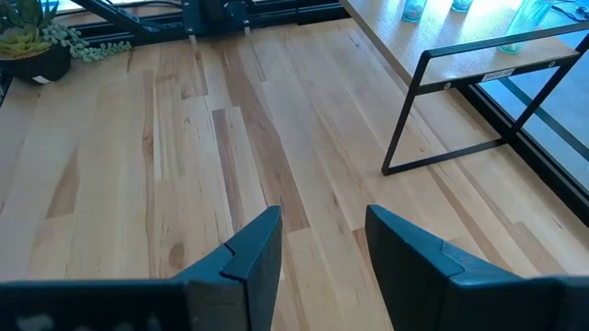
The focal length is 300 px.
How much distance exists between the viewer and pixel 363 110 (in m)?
0.470

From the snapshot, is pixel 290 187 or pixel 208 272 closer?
pixel 208 272

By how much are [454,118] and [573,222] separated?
19.9 centimetres

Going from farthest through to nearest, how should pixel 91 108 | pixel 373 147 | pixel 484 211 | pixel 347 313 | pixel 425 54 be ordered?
pixel 91 108, pixel 373 147, pixel 484 211, pixel 347 313, pixel 425 54

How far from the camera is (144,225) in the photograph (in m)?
0.348

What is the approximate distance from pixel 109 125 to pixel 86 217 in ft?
0.503

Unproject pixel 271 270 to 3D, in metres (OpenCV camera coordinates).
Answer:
(-0.008, 0.029, 0.081)

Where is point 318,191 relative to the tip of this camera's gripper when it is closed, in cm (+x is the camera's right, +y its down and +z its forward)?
(1.3, 1.5, 27.1)

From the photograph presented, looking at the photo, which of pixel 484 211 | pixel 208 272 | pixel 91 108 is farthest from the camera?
pixel 91 108

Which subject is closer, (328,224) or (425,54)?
(425,54)

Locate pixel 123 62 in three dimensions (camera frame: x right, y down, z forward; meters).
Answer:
(-0.318, -0.184, 0.531)

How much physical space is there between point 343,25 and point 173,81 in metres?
0.360

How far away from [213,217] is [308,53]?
35.9cm

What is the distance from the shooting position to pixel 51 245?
1.084 ft

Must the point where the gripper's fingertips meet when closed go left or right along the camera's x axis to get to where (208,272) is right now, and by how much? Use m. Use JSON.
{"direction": "left", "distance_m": 0.029}

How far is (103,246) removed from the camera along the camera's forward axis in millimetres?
332

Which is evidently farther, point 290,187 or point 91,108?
point 91,108

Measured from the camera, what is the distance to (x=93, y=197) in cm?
36.9

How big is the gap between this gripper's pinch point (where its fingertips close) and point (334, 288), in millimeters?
231

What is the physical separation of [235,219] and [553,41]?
1.333 feet

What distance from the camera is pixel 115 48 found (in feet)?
1.780

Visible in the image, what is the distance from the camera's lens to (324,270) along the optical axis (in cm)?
32.1

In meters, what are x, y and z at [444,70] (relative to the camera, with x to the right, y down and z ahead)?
(0.142, -0.093, 0.292)

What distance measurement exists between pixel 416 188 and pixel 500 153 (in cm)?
14.7

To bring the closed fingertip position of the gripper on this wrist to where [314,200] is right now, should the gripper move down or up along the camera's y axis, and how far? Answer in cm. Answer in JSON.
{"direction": "down", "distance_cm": 2.6}

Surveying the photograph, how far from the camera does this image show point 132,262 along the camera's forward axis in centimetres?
32.2

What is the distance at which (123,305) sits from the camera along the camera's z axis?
3.4cm
